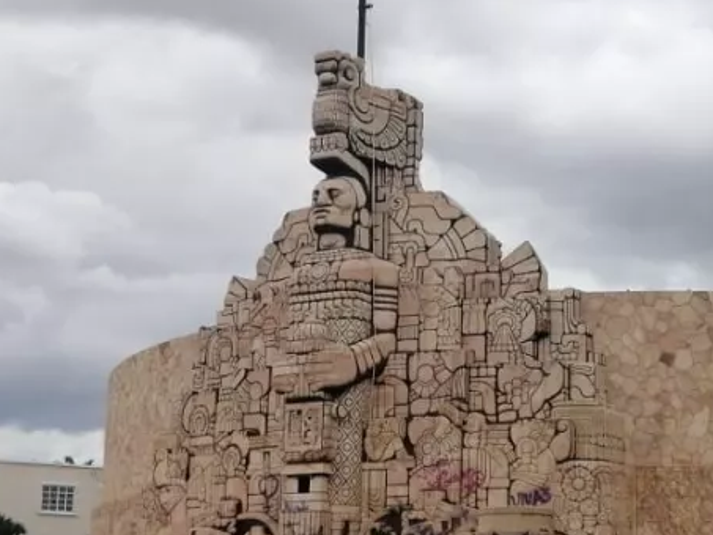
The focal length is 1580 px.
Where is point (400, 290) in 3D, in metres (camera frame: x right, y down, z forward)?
(0.57, 0.29, 20.16)

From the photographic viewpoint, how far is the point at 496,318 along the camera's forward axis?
19.6m

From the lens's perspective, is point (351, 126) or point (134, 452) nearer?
point (351, 126)

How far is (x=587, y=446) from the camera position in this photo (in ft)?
61.6

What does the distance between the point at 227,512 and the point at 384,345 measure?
2.92 meters

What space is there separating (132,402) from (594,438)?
384 inches

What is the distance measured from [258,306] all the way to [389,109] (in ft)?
10.2

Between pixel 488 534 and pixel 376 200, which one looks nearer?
pixel 488 534

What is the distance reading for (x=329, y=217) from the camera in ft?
66.7

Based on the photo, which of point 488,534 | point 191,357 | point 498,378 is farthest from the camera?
point 191,357

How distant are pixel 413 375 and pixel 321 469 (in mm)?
1620

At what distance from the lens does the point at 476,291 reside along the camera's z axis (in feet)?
65.0

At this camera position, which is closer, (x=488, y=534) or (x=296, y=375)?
(x=488, y=534)

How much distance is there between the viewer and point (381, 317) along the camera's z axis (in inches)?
786

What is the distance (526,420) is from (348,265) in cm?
304

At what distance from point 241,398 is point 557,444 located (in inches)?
174

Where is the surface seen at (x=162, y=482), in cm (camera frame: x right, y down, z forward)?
(-260, 290, 2160)

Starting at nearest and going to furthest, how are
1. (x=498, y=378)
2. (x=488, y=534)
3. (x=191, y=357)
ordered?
(x=488, y=534), (x=498, y=378), (x=191, y=357)

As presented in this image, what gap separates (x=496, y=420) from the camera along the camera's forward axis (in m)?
19.1

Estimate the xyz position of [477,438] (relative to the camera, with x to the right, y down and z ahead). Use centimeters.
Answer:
(147, 208, 1915)

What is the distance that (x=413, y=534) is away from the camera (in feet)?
62.6

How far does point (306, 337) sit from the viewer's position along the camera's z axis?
2009cm

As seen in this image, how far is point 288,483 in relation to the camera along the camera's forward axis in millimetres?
19796
